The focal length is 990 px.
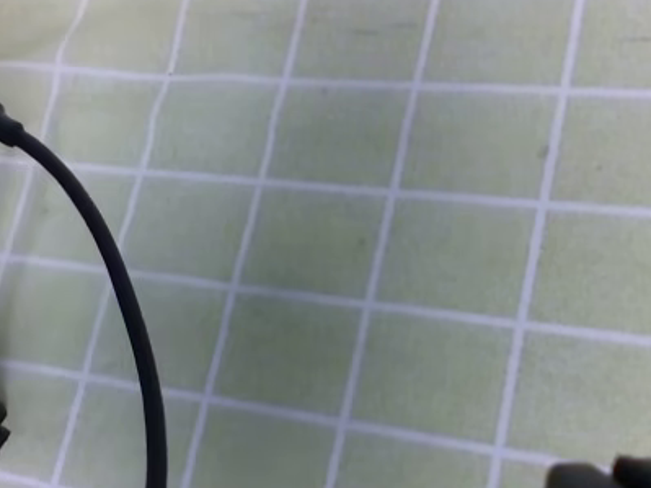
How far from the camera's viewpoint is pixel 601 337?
0.974ft

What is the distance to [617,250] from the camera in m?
0.306

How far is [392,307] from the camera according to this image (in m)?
0.316

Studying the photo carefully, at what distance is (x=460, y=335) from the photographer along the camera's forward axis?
307mm

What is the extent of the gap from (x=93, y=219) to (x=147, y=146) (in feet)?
0.110

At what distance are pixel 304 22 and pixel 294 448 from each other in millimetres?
155

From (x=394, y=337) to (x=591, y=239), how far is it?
0.065 meters

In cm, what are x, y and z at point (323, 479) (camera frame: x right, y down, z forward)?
(0.0, 7.2, 30.0)

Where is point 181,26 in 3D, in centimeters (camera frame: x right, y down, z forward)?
(-5.4, -8.1, 37.9)

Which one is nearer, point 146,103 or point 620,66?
point 620,66

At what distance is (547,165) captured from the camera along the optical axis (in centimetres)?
32.2

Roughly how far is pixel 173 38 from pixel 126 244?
83 millimetres

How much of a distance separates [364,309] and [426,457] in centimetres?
5.2

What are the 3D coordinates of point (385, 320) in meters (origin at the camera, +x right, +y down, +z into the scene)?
(0.019, 0.024, 0.315)

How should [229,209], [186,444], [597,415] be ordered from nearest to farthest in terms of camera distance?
[597,415]
[186,444]
[229,209]

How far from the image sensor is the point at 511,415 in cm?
29.4

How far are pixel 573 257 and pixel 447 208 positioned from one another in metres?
0.042

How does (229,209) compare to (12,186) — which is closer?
(229,209)

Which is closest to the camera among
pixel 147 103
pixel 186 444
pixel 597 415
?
pixel 597 415

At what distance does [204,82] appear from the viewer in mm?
367

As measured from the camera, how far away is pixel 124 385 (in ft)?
1.076

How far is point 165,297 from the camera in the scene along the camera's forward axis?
1.105 ft
